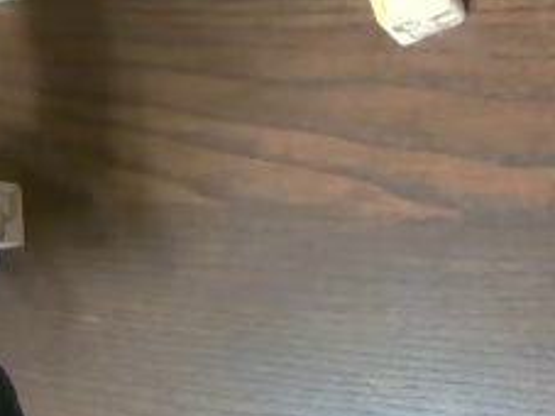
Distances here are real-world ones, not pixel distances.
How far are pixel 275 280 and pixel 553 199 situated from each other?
0.383 feet

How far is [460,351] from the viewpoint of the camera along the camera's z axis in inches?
11.73

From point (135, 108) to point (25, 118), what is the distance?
0.196ft

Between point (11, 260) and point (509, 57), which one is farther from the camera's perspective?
point (11, 260)

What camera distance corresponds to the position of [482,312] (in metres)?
0.30

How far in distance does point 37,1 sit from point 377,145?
0.622 ft

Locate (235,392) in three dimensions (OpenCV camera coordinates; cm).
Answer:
(-1.5, 7.3, 33.6)

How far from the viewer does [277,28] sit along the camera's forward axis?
0.34 metres

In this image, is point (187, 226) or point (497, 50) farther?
point (187, 226)

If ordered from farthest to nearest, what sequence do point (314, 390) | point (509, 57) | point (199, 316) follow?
point (199, 316), point (314, 390), point (509, 57)

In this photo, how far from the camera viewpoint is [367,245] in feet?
1.04

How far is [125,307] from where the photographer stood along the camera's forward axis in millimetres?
361

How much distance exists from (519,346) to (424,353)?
0.119 ft

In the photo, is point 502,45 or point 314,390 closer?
point 502,45

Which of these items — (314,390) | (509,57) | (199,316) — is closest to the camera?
(509,57)

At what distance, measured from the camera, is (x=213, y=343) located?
341 mm

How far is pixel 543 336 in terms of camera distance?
0.28 m

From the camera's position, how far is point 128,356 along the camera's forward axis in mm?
358

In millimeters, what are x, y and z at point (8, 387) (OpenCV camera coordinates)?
(-32, 21, 105)

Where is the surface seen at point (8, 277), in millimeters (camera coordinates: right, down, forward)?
(-120, 30, 387)

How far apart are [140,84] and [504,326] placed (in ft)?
0.63

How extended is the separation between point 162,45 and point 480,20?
0.14 metres

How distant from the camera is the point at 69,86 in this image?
1.257 feet
